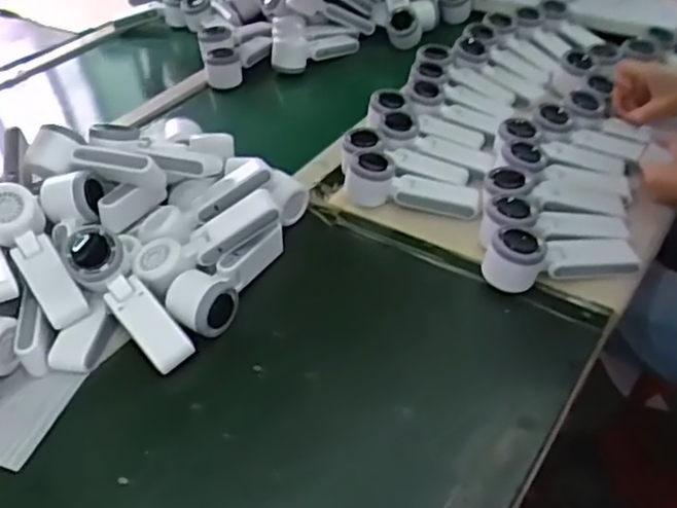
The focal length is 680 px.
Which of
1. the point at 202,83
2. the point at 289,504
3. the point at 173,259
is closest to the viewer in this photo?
the point at 289,504

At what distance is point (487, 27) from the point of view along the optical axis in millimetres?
1078

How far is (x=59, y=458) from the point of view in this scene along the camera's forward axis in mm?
592

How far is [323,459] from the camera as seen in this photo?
0.59 meters

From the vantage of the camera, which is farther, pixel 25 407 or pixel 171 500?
pixel 25 407

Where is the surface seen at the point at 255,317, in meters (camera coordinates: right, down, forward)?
(-0.088, 0.067, 0.717)

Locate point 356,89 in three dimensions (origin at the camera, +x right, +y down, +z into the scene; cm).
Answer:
(3.4, -30.6, 125.7)

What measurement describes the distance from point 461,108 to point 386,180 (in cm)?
21.1

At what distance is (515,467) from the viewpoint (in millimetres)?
566

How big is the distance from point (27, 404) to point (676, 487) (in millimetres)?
1068

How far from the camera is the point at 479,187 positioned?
816mm

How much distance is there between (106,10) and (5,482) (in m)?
1.17

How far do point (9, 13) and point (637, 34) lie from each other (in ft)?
4.27

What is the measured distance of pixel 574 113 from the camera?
35.26 inches

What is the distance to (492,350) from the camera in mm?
673

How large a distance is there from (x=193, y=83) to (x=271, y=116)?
0.14 metres

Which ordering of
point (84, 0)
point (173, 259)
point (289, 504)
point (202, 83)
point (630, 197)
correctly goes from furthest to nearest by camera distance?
point (84, 0) > point (202, 83) > point (630, 197) > point (173, 259) > point (289, 504)

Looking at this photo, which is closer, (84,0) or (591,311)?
(591,311)

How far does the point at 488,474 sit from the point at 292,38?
2.621 ft

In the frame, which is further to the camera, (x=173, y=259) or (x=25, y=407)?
(x=173, y=259)

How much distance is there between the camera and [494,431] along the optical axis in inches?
23.58

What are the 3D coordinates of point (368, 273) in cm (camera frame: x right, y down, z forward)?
(3.5, 2.2, 77.7)

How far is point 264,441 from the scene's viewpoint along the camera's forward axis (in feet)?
1.97
